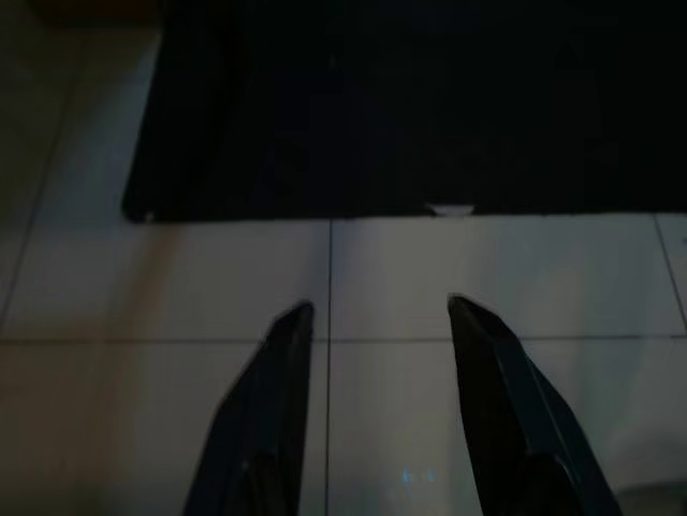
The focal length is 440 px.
**At what distance from the camera does the surface at <137, 309> appear (m)?**
0.773m

**is the surface at <173, 39> more distant from the lens than the surface at <245, 397>**
yes

**How far do you reckon the surface at <402, 435> is from the surface at <191, 98> (m)?**
0.762m

**Which of the surface at <15, 134> and the surface at <402, 435> is the camera farther from?**
the surface at <15, 134>

